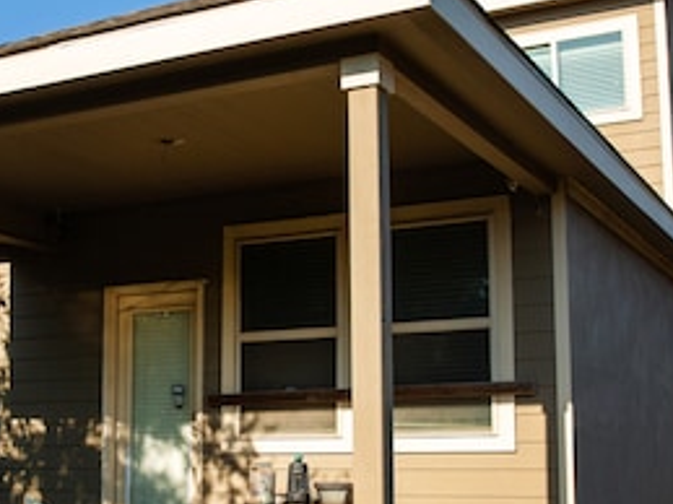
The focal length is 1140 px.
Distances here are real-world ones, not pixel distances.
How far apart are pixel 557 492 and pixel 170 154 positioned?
2.94 metres

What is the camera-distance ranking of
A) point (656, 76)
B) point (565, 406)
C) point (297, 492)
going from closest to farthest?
1. point (297, 492)
2. point (565, 406)
3. point (656, 76)

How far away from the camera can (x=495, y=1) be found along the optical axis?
9818mm

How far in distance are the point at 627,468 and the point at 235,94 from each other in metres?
4.00

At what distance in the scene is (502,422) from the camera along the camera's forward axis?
21.9ft

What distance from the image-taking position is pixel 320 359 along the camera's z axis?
7.19m

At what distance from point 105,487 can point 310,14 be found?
4436 millimetres

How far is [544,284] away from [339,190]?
1404mm

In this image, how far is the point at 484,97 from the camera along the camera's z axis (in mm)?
5502

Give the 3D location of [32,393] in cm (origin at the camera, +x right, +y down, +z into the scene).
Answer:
(-225, 105, 825)

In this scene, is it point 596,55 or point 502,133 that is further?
point 596,55

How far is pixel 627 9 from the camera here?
31.8 feet

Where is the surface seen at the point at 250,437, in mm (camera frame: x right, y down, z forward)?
(-550, 1187, 7231)

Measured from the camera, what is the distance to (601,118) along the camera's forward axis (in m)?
9.62

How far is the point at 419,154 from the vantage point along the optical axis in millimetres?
6868

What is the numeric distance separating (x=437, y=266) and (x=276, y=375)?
124cm

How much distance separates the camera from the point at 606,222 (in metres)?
7.72

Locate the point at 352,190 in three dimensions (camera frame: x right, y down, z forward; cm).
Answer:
(5, -24, 459)

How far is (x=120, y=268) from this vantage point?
26.3 ft

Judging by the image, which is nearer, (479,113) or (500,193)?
(479,113)

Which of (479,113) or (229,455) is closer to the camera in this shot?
(479,113)

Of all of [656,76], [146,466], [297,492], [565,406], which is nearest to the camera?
[297,492]

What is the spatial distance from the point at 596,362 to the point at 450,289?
1.02 metres
